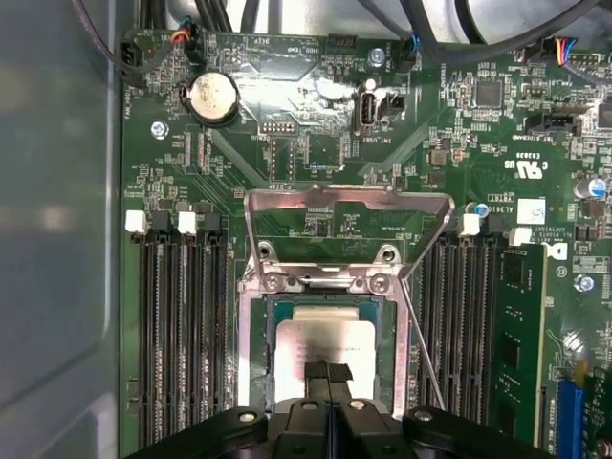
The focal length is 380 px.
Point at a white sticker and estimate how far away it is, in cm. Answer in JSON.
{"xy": [530, 209], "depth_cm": 17.3}
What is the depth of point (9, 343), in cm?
10.4
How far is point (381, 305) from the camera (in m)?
0.169
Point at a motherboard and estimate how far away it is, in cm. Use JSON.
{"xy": [251, 129], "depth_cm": 16.7}
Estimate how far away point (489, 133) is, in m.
0.172
